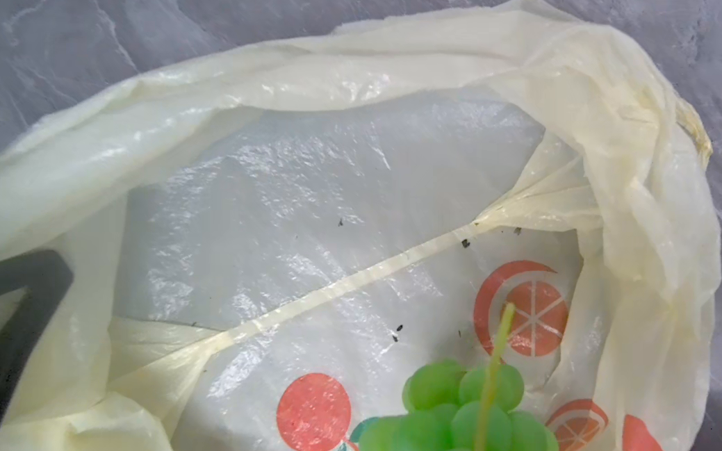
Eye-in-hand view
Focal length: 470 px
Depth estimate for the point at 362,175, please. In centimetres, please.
32.0 centimetres
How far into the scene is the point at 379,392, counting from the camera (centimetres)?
28.1 centimetres
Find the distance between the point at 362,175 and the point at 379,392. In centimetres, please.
13.0 centimetres
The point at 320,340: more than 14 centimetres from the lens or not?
yes
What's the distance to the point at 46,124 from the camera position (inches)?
8.2 inches
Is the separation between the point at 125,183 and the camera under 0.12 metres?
no
